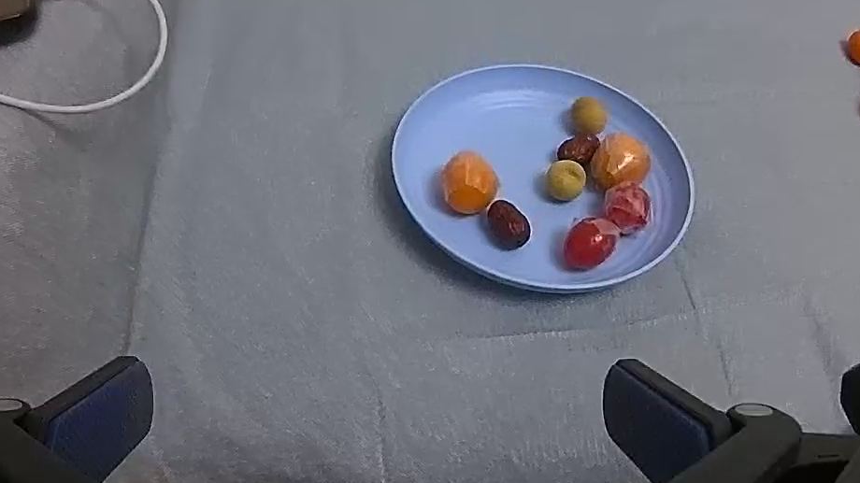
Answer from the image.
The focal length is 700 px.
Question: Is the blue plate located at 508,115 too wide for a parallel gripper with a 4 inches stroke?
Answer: Yep.

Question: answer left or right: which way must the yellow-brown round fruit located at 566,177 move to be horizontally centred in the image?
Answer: left

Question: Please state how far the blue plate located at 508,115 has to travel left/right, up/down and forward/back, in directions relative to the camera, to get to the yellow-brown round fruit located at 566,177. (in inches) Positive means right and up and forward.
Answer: (1.0, -1.8, -2.3)

